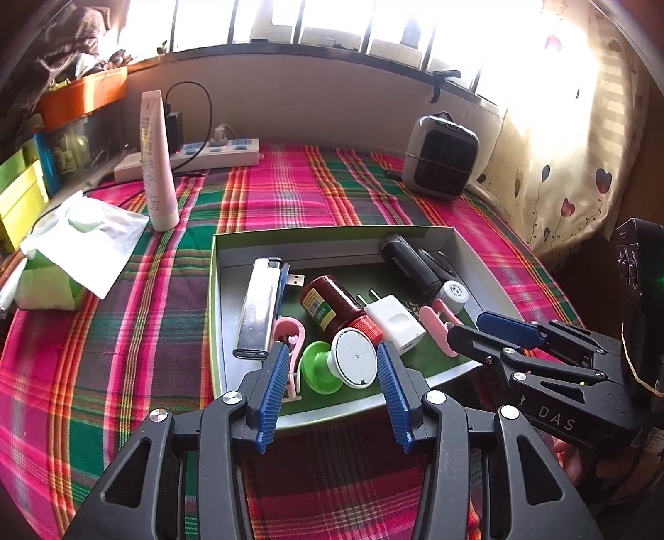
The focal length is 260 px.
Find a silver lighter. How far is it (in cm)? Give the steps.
Location: (259, 310)
Endpoints: (243, 304), (276, 311)
Size in pixels = sqrt((276 - 243)^2 + (311 - 304)^2) = 34 px
Real size: about 2.1 cm
Distance = focal length * real size / size in pixels = 260 * 2.1 / 34 = 16.1 cm
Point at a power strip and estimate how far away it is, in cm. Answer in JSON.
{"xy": [238, 152], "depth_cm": 33.8}
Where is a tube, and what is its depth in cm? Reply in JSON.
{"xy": [157, 177], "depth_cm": 18.3}
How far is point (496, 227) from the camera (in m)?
0.386
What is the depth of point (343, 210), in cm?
30.3
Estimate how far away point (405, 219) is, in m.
0.319
